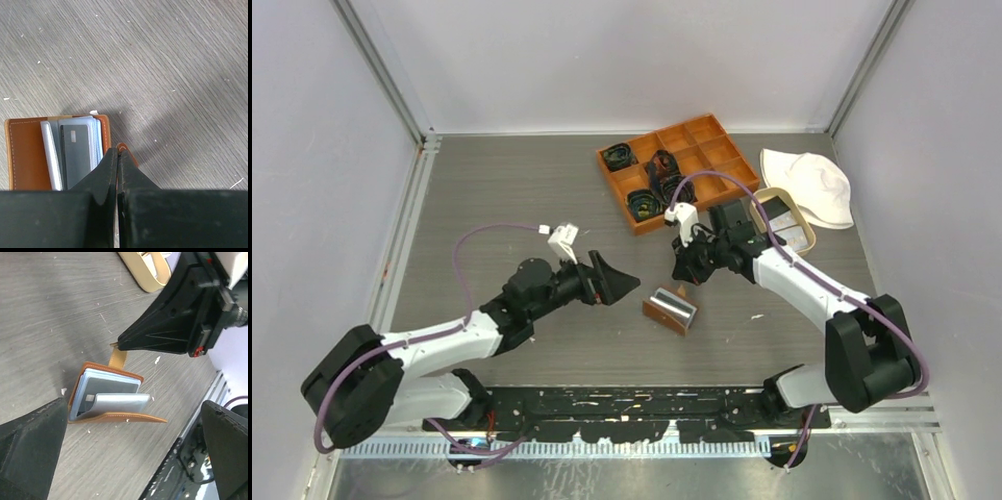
Prompt: How far is the strap @ 117,358 laterally from where the fingertips are? Round it.
Response: 2 cm left

Prompt: Project the fingertip-to-strap @ 117,358 vector onto the approach axis: how long is it? Round it.
Response: 12 cm

